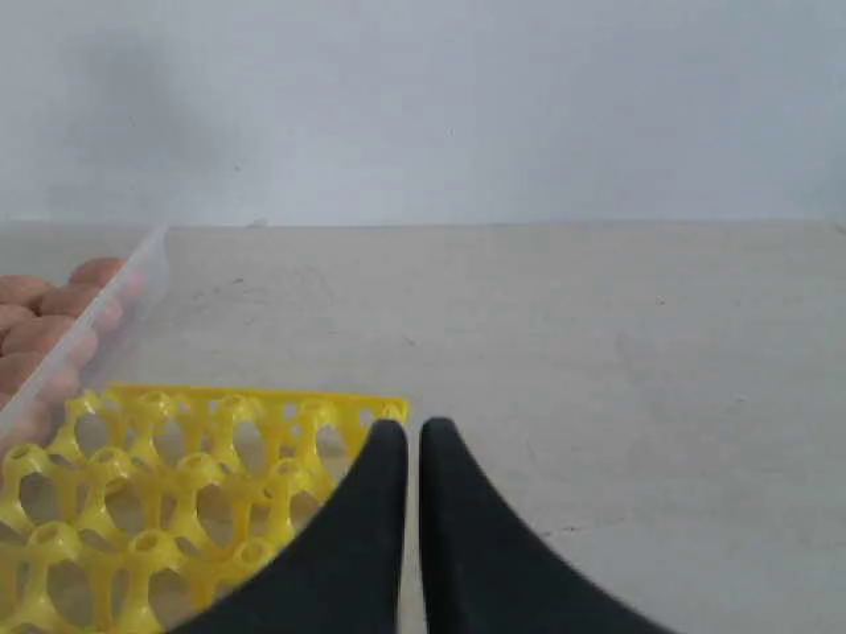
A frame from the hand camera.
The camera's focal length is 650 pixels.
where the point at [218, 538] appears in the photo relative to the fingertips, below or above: below
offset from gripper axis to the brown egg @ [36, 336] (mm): left 255; down 113
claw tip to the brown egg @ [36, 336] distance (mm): 414
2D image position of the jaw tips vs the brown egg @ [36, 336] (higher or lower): lower
